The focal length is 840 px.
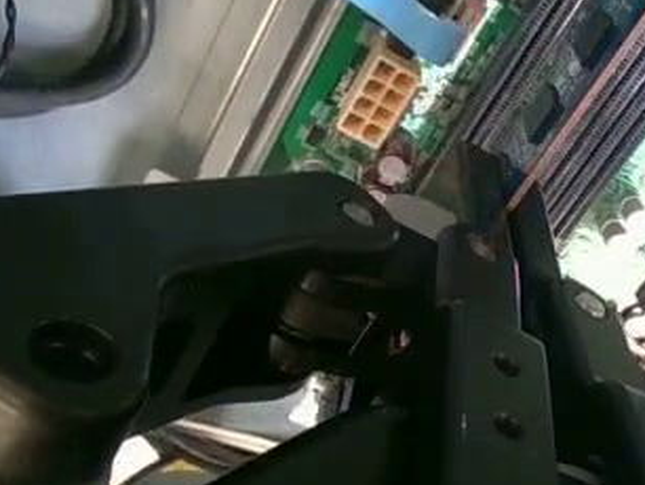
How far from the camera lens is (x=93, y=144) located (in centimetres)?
20.6

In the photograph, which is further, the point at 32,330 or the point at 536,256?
the point at 536,256

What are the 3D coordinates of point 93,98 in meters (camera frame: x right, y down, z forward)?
(-0.050, -0.032, 0.193)

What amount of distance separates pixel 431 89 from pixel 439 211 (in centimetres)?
4.4

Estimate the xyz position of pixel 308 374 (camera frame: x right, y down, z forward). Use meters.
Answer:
(-0.001, 0.017, 0.109)

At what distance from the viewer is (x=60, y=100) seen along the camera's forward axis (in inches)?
7.55

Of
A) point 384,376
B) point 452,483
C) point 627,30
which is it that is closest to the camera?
point 452,483

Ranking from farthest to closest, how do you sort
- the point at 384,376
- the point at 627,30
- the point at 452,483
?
the point at 627,30
the point at 384,376
the point at 452,483

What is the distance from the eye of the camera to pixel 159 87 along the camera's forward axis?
0.20 metres

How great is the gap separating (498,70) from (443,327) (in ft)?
0.28

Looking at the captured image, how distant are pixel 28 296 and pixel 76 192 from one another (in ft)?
0.06

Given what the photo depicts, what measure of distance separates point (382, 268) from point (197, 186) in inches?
1.03

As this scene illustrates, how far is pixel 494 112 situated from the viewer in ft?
0.56

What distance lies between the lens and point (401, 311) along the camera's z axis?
11.1 cm

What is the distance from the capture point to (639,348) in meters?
0.20

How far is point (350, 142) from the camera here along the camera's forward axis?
17.7 cm

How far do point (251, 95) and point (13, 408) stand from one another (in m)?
0.13

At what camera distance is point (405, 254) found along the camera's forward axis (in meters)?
0.12

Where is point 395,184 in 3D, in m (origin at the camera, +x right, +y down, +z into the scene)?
(0.015, -0.012, 0.174)

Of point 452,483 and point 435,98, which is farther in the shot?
point 435,98

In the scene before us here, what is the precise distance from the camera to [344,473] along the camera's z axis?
0.08 metres

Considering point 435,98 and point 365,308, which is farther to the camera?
point 435,98
